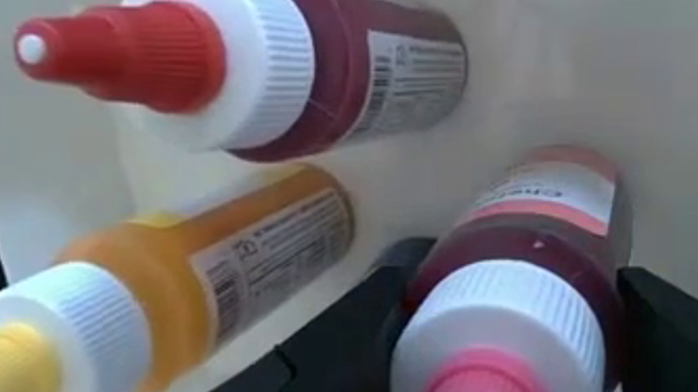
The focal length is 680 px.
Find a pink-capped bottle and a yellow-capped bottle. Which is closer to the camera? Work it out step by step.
Pink-capped bottle: at (514, 342), depth ≈ 8.1 cm
Yellow-capped bottle: at (126, 309), depth ≈ 12.2 cm
Comparison: 8.1 < 12.2
Closer to the camera: pink-capped bottle
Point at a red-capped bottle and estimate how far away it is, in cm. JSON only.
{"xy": [271, 51], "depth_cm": 9.6}
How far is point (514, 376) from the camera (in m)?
0.078
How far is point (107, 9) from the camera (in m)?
0.081
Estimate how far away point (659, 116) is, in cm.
17.5
